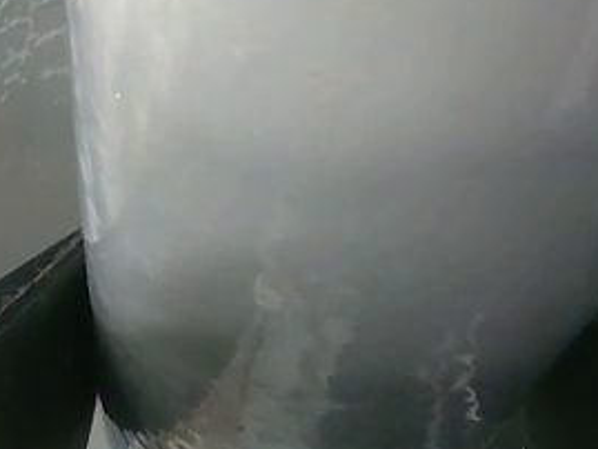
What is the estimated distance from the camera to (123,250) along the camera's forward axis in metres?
0.094

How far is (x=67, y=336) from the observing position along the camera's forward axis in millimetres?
126

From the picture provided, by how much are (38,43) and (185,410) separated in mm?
448

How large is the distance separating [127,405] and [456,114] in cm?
7.5

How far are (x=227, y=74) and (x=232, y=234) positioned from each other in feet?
0.057

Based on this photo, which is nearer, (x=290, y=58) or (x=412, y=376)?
(x=290, y=58)

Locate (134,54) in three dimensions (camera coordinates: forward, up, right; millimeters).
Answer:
(74, 15, -14)

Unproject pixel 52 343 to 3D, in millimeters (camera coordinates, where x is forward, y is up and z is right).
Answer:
(119, -16, -33)

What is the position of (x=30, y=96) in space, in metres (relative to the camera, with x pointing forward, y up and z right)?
(0.511, 0.076, -0.159)

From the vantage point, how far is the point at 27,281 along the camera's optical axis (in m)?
0.118

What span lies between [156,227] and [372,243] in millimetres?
23

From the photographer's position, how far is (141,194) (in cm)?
8.5

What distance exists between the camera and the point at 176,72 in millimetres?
71

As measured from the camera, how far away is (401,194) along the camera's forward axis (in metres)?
0.070

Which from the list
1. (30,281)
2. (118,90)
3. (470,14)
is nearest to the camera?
(470,14)

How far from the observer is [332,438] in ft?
0.329

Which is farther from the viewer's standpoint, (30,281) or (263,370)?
(30,281)

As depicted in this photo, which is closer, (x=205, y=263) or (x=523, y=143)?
(x=523, y=143)

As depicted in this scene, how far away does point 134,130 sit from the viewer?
0.080 meters

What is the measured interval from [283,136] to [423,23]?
0.016 m

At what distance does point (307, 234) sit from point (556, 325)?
1.26 inches

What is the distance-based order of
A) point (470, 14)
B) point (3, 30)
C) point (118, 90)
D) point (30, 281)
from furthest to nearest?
1. point (3, 30)
2. point (30, 281)
3. point (118, 90)
4. point (470, 14)

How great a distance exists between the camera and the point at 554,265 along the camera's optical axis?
0.079 metres
